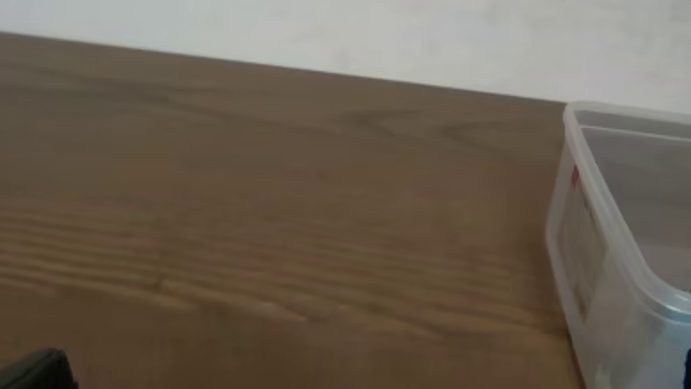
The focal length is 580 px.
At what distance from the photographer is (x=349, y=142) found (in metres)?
0.49

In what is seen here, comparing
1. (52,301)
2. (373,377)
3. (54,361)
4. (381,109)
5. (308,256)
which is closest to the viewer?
(54,361)

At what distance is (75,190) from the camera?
0.41 m

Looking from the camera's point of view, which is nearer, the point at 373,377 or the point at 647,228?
the point at 373,377

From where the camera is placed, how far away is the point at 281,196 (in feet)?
1.39

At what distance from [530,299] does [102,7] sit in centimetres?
51.1

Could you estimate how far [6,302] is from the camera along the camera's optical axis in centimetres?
32.6

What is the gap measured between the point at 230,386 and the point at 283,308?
0.06 metres

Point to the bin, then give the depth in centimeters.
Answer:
(594, 235), 27.9 centimeters

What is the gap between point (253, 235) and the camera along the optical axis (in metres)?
0.39

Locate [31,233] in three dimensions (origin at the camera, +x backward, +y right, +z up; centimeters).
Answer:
(-37.3, -19.2, -2.4)

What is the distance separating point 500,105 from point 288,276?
0.33 meters

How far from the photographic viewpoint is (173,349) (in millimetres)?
307

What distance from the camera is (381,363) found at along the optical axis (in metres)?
0.31

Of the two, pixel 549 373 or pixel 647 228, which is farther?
pixel 647 228

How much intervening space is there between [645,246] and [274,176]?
11.07 inches

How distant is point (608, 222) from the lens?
255 millimetres

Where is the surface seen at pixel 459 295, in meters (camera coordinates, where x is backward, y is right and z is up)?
(-0.350, 0.070, -0.062)
